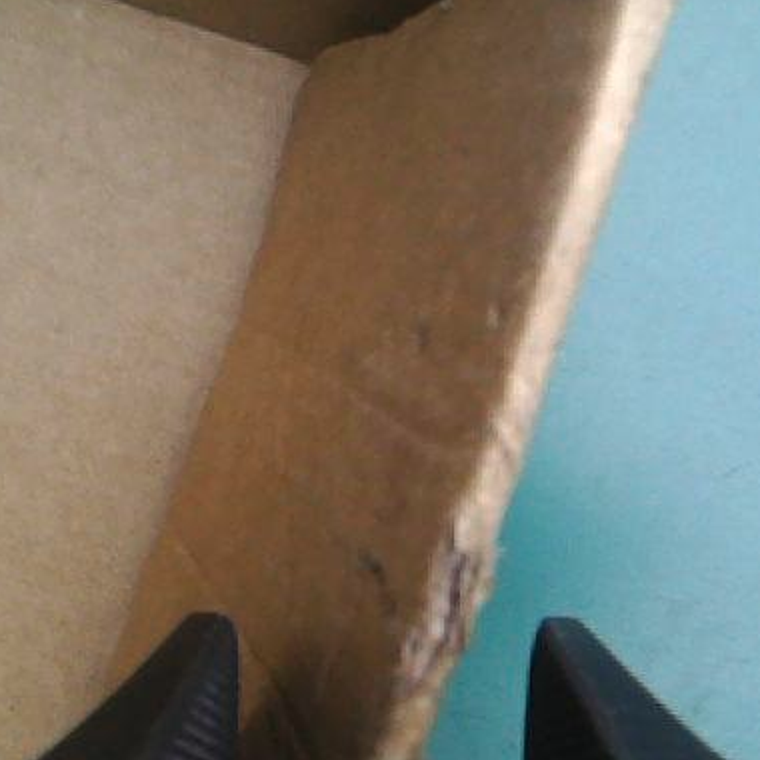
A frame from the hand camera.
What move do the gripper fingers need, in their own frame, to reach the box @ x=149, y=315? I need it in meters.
left 0.043 m; up 0.028 m; forward 0.076 m
